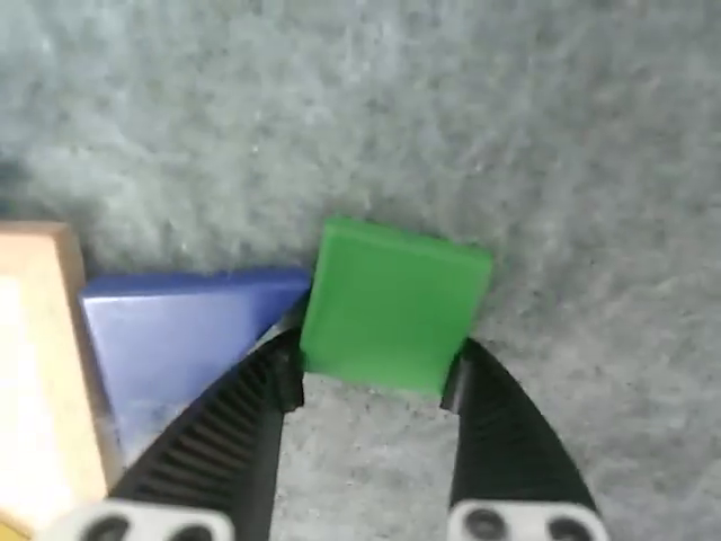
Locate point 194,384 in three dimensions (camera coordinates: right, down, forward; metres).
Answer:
(-0.039, 0.025, 0.113)

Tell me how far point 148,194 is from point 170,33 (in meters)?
0.032

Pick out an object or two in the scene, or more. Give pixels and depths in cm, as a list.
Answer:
- green square [394, 298]: 10.4 cm
- blue triangle [170, 321]: 10.7 cm

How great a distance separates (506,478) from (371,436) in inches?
2.03

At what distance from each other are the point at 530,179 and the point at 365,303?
0.138 feet

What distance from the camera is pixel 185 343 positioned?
0.109m

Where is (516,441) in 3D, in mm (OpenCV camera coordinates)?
(26, 30, 90)

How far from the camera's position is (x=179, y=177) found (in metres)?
0.105

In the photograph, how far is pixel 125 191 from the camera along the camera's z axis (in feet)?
0.349

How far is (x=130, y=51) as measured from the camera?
0.316ft

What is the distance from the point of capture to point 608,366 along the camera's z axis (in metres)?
0.119

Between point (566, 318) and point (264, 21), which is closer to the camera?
point (264, 21)

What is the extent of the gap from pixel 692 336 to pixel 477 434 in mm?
60

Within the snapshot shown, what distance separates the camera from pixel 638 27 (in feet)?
0.306

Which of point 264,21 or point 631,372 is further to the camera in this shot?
point 631,372

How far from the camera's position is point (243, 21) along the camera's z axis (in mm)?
94

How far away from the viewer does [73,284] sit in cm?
10.8
